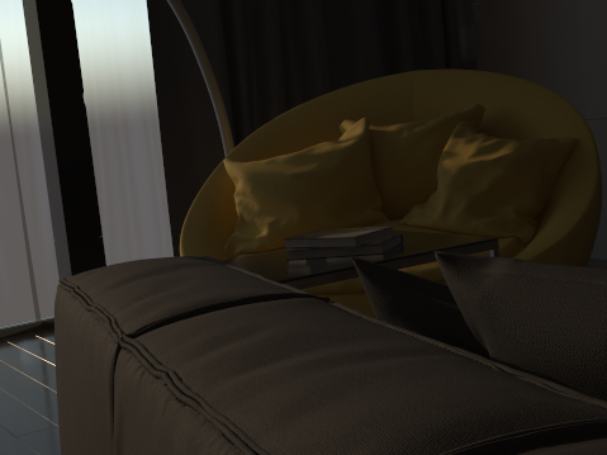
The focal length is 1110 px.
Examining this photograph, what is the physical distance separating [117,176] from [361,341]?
4582 millimetres

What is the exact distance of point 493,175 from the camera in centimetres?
368

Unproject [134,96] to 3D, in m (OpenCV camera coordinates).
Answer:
(-0.83, -0.65, 5.57)

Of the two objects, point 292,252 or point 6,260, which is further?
point 6,260

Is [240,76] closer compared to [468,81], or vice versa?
[468,81]

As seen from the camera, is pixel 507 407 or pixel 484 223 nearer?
pixel 507 407

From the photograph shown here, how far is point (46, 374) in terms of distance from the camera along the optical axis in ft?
14.4

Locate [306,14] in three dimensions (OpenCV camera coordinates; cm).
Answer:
(2, -109, 569)

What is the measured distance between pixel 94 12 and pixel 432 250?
11.5 ft

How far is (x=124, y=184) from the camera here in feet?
18.2

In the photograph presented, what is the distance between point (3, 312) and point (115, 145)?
3.14ft

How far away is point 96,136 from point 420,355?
4.62 m

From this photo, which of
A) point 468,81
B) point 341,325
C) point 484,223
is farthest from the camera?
point 468,81

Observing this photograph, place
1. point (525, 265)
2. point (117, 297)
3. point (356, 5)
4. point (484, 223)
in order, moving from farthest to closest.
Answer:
point (356, 5), point (484, 223), point (117, 297), point (525, 265)

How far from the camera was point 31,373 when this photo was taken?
4.44m

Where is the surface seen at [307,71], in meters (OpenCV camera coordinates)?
(0.02, -0.81, 5.75)

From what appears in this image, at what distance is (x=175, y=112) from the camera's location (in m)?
5.33

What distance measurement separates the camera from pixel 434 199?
382cm

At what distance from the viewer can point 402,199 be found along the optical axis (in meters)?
4.00

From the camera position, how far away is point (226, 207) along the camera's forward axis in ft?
13.7

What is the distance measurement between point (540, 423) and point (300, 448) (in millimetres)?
168

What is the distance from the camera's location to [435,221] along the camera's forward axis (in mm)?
3708

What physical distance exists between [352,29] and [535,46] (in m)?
0.97
